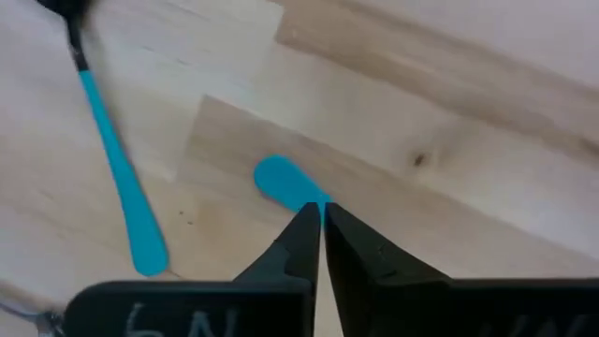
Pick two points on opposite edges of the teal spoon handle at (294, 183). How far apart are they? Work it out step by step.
Real size ≈ 1.8 cm
Edge pixels: (282, 204), (302, 170)
Size in pixels = √((302 − 282)² + (204 − 170)²) = 39 px
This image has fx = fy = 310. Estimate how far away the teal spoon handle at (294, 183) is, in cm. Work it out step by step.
Depth = focal length × real size ÷ size in pixels = 310 × 1.8 ÷ 39 = 14.3 cm
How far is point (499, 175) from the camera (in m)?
0.122
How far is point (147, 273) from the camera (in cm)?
15.0
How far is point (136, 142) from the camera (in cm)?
13.8
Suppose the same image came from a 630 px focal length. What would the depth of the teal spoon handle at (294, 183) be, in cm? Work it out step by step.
Depth = focal length × real size ÷ size in pixels = 630 × 1.8 ÷ 39 = 29.1 cm
